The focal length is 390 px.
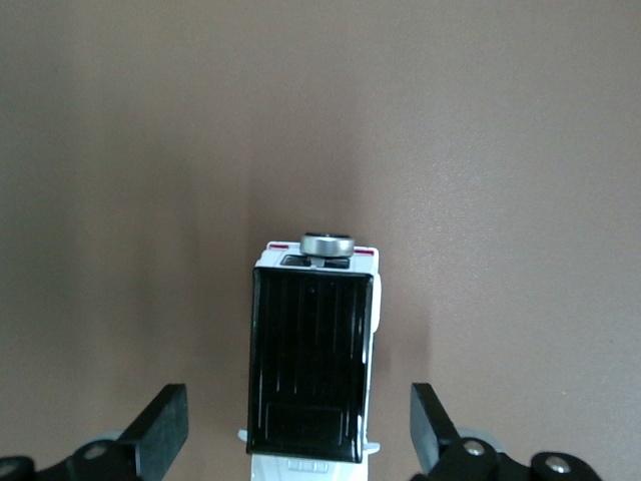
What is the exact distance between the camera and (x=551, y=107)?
0.171 metres

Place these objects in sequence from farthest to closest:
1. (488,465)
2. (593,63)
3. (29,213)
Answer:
(29,213) → (593,63) → (488,465)

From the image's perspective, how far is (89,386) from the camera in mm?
197

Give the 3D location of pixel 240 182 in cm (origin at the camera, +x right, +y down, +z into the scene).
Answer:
(-3.9, -2.9, 18.3)

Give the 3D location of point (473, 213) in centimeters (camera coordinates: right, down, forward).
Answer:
(6.8, -1.4, 17.7)

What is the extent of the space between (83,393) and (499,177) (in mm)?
230

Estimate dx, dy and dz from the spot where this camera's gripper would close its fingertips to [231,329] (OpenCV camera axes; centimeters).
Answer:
(-3.4, -2.1, 2.4)

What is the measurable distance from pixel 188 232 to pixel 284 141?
0.063 m

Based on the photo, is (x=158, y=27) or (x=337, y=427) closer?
(x=337, y=427)

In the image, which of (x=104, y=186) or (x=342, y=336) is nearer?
(x=342, y=336)

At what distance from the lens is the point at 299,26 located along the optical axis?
0.577ft

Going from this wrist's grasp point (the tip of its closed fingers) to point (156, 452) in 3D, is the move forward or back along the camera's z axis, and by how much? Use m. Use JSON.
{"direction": "back", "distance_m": 0.040}

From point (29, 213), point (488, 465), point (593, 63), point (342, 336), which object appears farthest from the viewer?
point (29, 213)

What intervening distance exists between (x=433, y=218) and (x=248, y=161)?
90 millimetres

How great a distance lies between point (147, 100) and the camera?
7.22 inches

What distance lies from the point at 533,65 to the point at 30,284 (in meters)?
0.262

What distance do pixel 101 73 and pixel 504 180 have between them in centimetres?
19.5

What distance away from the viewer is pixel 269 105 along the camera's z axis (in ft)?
0.590

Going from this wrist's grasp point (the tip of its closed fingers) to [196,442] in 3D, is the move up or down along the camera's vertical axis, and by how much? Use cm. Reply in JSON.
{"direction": "down", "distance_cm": 3.8}

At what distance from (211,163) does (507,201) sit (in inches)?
5.43

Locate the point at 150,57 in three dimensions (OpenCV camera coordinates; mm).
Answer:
(-82, -88, 182)

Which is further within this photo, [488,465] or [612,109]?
[612,109]

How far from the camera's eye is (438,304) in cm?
18.1

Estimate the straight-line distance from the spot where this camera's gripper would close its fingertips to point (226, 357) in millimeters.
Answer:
46

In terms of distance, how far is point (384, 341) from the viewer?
18.4 cm

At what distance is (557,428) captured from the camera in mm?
182

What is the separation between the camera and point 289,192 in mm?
182
